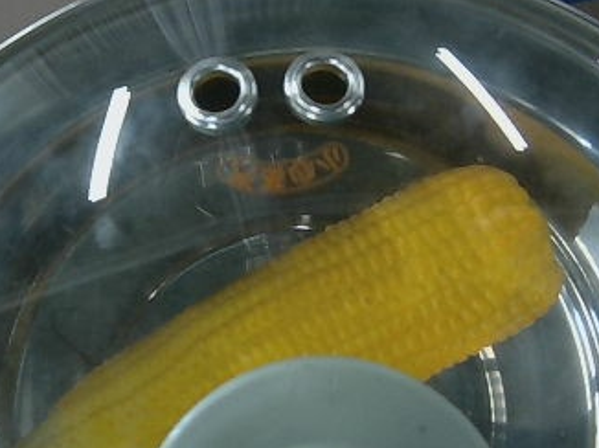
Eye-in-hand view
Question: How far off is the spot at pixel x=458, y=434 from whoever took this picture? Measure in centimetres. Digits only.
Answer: 15.5

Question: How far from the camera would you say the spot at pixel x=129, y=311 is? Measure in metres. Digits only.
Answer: 0.267

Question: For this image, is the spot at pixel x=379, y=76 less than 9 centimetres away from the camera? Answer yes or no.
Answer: No

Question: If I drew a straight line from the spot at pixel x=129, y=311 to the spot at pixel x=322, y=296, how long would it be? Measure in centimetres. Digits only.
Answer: 7.0

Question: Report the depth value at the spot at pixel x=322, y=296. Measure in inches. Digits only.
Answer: 9.1

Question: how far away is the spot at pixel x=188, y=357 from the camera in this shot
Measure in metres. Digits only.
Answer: 0.232

